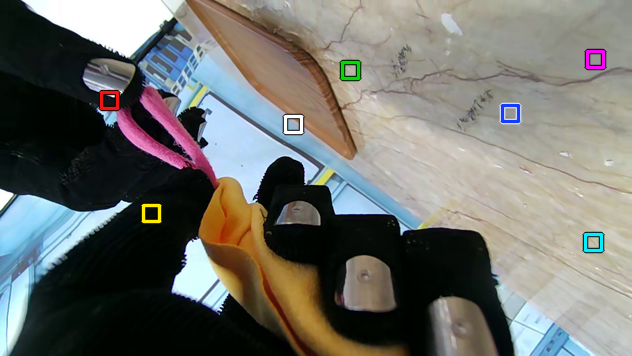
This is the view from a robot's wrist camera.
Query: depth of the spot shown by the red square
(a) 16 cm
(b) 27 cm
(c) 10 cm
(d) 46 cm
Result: (c) 10 cm
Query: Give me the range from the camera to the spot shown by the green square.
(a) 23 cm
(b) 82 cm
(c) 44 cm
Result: (a) 23 cm
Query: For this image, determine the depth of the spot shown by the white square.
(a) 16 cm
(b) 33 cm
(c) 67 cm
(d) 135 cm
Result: (c) 67 cm
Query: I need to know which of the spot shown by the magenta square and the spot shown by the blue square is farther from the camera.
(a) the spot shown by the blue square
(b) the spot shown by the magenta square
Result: (a) the spot shown by the blue square
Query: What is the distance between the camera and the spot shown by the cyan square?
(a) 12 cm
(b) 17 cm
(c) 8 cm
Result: (b) 17 cm
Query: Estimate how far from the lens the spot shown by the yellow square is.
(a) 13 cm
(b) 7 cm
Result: (b) 7 cm
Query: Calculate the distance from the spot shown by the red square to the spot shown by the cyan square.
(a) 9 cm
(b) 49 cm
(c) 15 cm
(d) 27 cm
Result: (d) 27 cm
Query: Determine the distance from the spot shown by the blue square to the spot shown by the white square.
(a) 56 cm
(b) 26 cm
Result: (a) 56 cm
